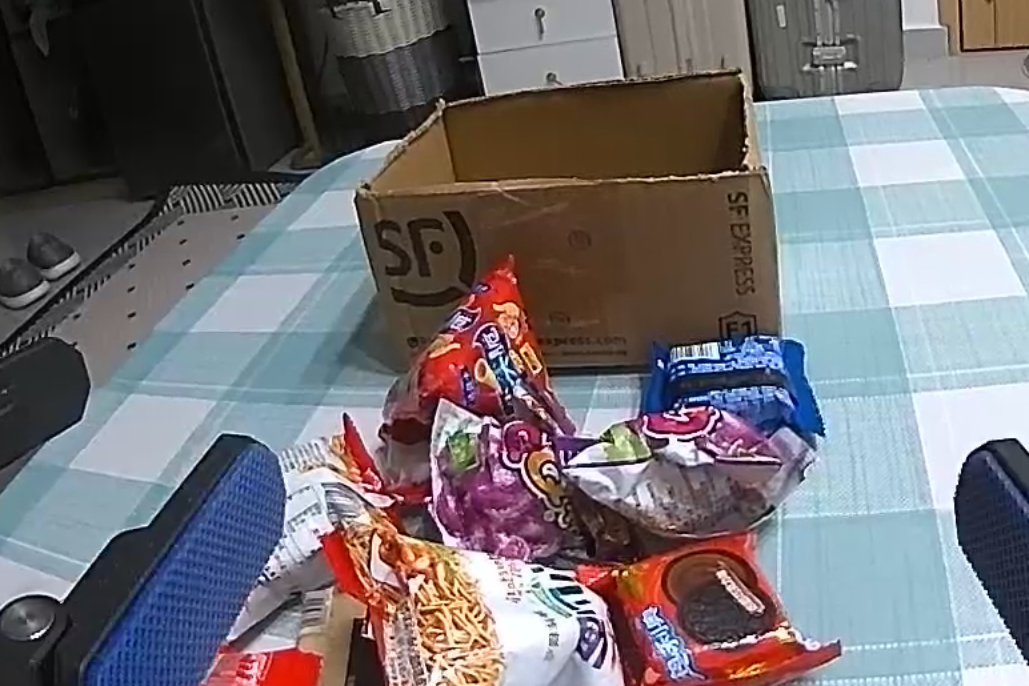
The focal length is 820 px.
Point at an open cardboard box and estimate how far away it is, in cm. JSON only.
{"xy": [583, 232], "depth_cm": 36.3}
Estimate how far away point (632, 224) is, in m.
0.36
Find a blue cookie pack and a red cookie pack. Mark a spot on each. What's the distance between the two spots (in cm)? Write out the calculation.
Blue cookie pack: at (736, 385), depth ~ 33.5 cm
Red cookie pack: at (709, 612), depth ~ 23.3 cm
Offset across the image ~ 5.7 cm
Depth offset = 33.5 - 23.3 = 10.2 cm
Straight-line distance = sqrt(offset across the image**2 + depth offset**2) = sqrt(5.7**2 + 10.2**2) = 11.7 cm
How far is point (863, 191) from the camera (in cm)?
53.8
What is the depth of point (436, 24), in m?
1.97
